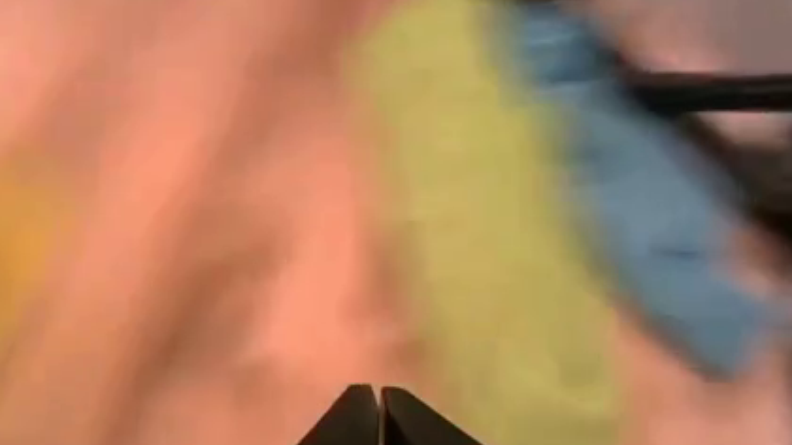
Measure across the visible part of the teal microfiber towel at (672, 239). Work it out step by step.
True span ≈ 29.4 cm
Opposite edges: (565, 10), (735, 372)
Span in pixels = √((735 − 565)² + (372 − 10)²) = 400 px
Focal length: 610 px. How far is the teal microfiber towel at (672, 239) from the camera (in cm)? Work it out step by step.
Distance from the camera = focal length × true span / span in pixels = 610 × 29.4 / 400 = 44.8 cm
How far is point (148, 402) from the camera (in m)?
0.25
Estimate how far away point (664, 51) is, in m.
0.53
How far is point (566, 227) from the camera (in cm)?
39.2
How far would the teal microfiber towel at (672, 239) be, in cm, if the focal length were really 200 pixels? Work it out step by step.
Distance from the camera = focal length × true span / span in pixels = 200 × 29.4 / 400 = 14.7 cm
